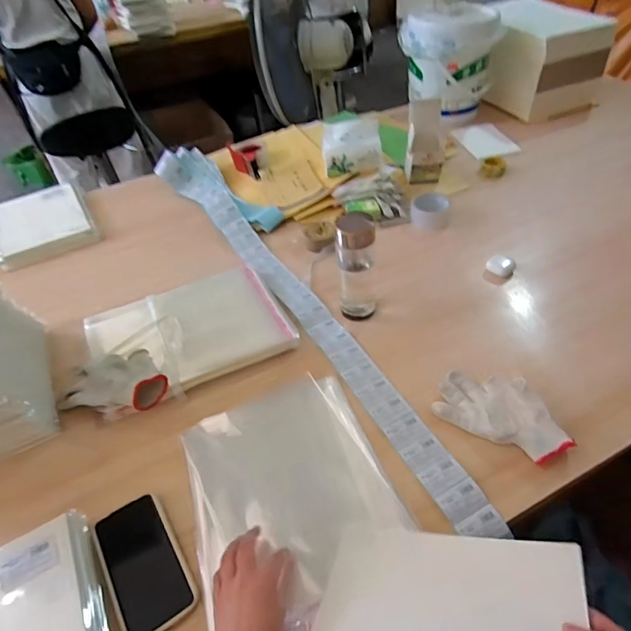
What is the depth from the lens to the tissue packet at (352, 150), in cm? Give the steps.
Edge pixels: (321, 152), (381, 143)
Real span across the view ≈ 14.9 cm
Span in the image = √((381 − 321)² + (152 − 143)²) = 61 px
Focal length ≈ 440 px
Distance from the camera = focal length × real span ÷ span in the image = 440 × 14.9 ÷ 61 = 107.5 cm
